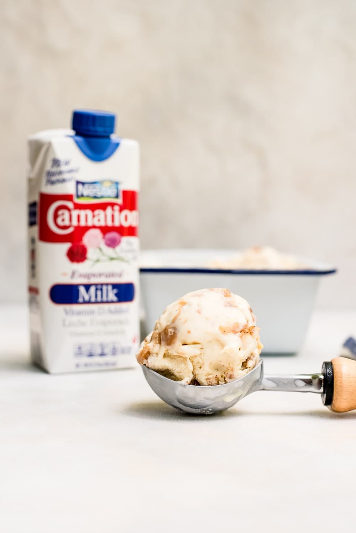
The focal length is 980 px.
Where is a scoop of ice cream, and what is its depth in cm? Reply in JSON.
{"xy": [203, 339], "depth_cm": 52.4}
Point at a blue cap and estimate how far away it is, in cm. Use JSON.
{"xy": [93, 122], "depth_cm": 62.5}
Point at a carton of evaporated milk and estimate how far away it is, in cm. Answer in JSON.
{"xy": [83, 246], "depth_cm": 63.1}
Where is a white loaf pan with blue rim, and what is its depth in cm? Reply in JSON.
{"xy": [255, 286], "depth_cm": 68.5}
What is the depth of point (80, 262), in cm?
63.1
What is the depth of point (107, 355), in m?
0.64
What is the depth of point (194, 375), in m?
0.52
